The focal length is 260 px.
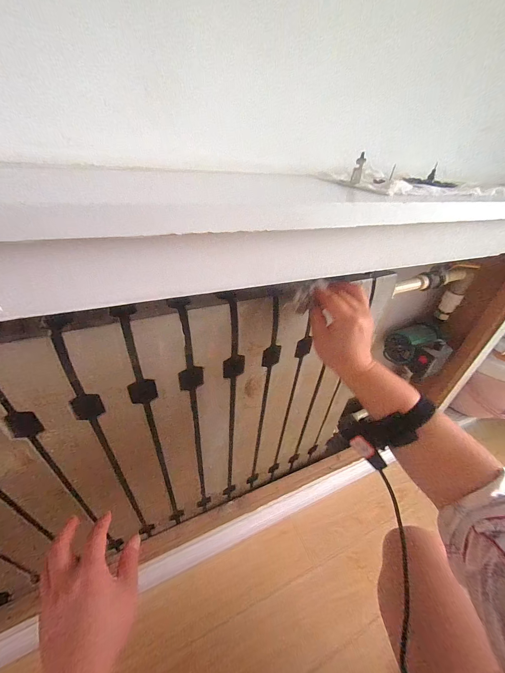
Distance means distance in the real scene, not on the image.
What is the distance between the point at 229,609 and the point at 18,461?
1.835 ft

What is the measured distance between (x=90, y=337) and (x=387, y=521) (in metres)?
0.820

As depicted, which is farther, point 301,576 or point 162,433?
point 301,576

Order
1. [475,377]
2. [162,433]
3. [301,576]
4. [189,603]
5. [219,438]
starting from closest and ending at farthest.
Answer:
[162,433] → [219,438] → [189,603] → [301,576] → [475,377]

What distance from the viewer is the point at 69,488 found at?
37.9 centimetres

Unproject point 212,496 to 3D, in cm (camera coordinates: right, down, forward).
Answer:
(-9.4, 37.2, 60.8)

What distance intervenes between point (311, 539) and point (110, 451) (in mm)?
595

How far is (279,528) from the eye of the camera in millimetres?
685

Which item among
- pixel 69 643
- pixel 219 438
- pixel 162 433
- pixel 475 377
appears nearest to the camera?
pixel 69 643

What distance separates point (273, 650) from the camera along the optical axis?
1.790 ft

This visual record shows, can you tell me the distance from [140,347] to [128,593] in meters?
0.249

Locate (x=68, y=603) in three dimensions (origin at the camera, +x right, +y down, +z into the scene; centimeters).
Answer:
(-16.4, 23.9, 23.4)

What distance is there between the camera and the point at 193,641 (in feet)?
1.700

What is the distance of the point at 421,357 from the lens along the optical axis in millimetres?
665

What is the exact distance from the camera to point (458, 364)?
0.695 metres

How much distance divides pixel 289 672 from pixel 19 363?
772mm

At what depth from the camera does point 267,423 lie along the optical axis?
1.747 ft

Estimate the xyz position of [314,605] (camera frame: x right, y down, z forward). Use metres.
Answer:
(0.143, 0.622, 0.604)

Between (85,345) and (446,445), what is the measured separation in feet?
1.368

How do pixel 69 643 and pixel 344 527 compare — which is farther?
pixel 344 527

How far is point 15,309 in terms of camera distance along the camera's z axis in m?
0.190

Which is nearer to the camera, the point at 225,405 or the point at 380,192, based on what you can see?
the point at 380,192

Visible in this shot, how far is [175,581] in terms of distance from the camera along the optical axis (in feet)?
1.821
